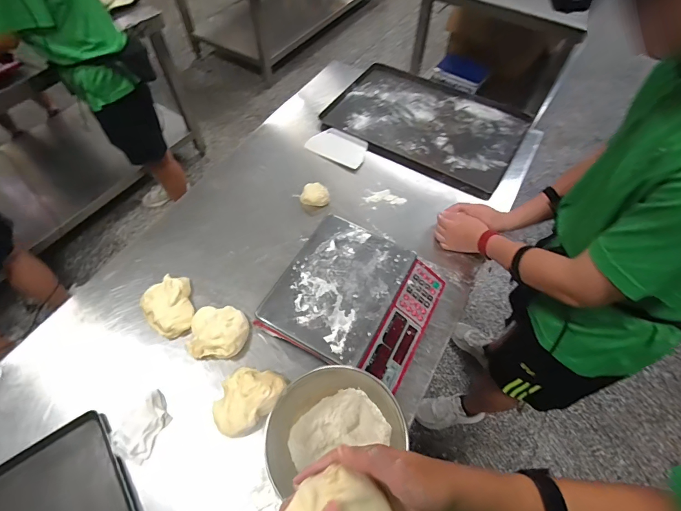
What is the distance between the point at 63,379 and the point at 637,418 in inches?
72.11

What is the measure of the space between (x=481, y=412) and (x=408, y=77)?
1199 mm

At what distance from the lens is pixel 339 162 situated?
3.470ft

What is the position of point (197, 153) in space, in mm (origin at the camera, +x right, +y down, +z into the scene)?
(-799, -569, 2046)

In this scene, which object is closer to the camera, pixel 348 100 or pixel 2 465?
pixel 2 465

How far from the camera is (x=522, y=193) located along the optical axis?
1.987 metres

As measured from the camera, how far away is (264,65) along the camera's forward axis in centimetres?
224.0

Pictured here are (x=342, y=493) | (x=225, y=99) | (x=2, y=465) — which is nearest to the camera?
(x=342, y=493)

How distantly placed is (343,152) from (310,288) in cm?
49.8

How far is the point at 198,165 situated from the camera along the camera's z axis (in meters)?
2.073

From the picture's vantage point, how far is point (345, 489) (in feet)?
1.075

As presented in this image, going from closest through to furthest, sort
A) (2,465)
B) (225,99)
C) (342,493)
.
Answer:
(342,493) → (2,465) → (225,99)

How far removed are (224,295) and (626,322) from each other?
2.622 ft

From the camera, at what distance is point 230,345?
0.742 meters

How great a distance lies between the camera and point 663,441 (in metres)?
1.328

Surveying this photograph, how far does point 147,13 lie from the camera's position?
1433 millimetres

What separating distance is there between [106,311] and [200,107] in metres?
1.825

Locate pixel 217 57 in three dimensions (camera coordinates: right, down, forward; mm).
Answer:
(-806, -1295, 2399)

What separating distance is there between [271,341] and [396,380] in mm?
269

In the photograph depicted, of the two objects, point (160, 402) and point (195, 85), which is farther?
point (195, 85)

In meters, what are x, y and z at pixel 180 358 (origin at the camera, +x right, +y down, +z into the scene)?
(-0.355, 0.228, 0.811)

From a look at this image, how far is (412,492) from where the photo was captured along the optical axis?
1.065 feet

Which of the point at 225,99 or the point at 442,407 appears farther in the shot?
the point at 225,99
